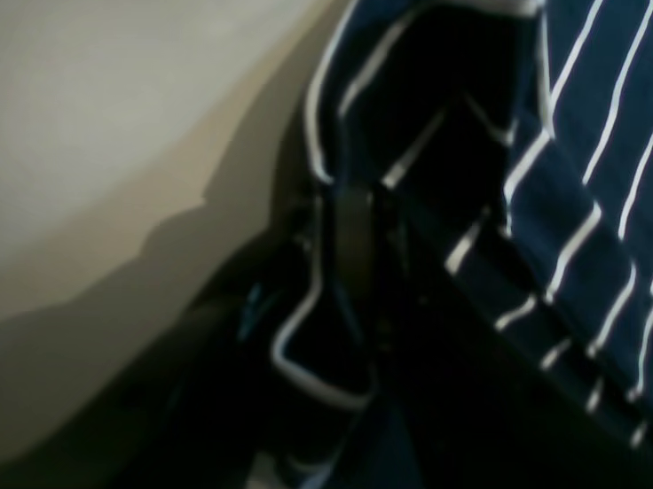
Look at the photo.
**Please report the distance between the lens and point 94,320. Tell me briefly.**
Estimated at 9.3 cm.

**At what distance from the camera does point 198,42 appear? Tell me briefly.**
10.6 cm.

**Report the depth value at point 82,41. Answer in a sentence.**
It's about 9.5 cm away.

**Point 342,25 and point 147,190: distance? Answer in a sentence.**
That's roughly 6.3 cm.

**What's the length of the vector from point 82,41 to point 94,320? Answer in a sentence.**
The distance is about 5.5 cm.

